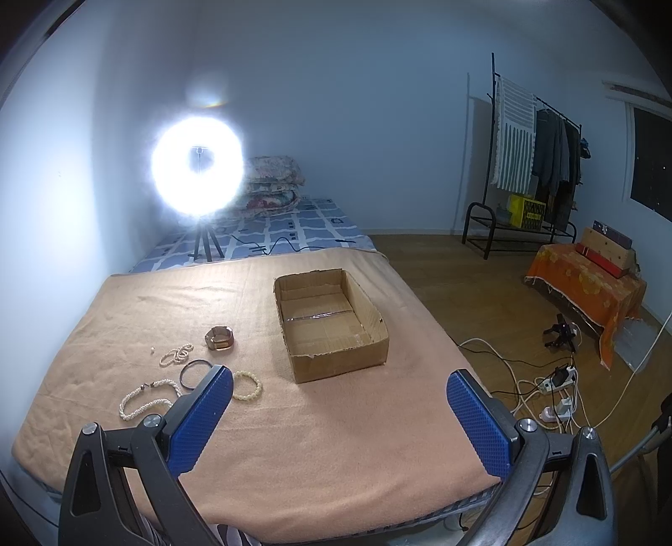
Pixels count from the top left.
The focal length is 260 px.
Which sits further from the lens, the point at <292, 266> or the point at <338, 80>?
the point at <338, 80>
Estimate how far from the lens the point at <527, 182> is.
~1.60 m
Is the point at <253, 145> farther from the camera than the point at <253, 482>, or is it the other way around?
the point at <253, 145>
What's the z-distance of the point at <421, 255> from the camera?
~1.76 m
